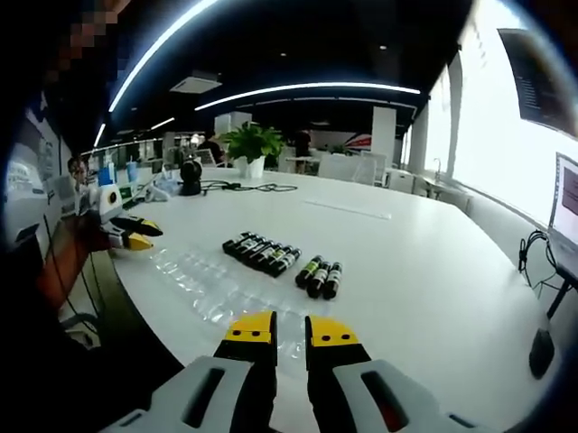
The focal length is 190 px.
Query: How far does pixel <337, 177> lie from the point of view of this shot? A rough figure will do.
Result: 149 cm, roughly.
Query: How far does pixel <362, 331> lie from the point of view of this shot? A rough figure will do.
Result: 18 cm, roughly.
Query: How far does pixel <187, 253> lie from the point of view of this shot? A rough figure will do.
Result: 30 cm, roughly.
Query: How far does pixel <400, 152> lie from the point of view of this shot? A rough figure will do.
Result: 546 cm, roughly.
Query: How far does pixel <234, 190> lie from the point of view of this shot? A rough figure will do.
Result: 77 cm, roughly.
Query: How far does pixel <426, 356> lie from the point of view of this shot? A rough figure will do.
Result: 13 cm, roughly.
